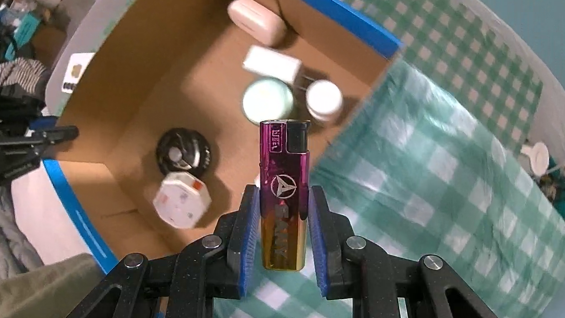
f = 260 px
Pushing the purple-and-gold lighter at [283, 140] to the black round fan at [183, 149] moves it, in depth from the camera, farther
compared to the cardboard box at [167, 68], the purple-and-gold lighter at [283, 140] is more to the right in this shot.
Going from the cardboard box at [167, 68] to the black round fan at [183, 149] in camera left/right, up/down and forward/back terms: 4.5 cm to the right, 9.9 cm down and 4.7 cm back.
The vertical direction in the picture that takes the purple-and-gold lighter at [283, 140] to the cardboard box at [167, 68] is up.
